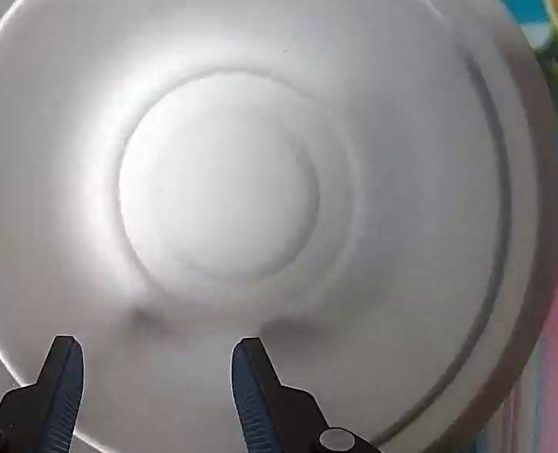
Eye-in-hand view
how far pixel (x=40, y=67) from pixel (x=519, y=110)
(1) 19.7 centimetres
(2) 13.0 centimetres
2
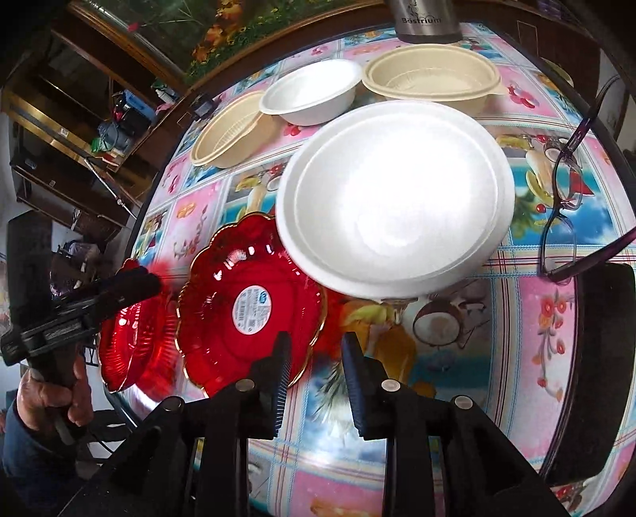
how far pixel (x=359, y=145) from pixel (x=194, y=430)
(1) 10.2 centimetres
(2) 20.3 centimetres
2
